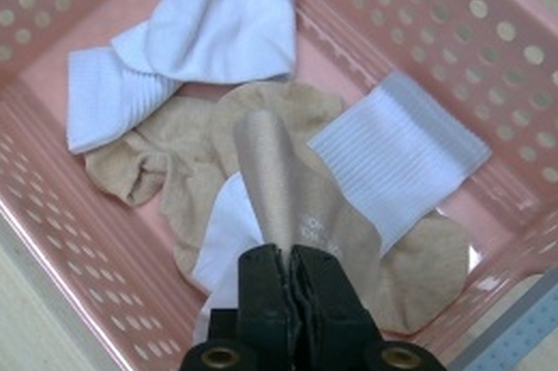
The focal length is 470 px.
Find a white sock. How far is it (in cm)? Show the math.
Location: (116, 95)
Opposite edges: (69, 100), (164, 100)
Size in the image = 164 − 69 = 95 px
True size ≈ 5.6 cm
Distance = focal length × true size / size in the image = 470 × 5.6 / 95 = 27.7 cm
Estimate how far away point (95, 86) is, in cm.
26.8
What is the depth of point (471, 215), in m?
0.25
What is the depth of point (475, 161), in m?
0.24
